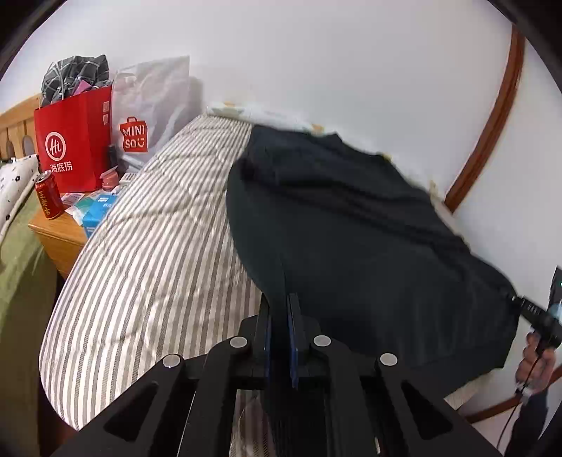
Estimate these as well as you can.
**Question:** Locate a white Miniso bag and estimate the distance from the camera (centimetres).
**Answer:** x=141, y=120, 39cm

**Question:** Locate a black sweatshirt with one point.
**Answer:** x=351, y=239

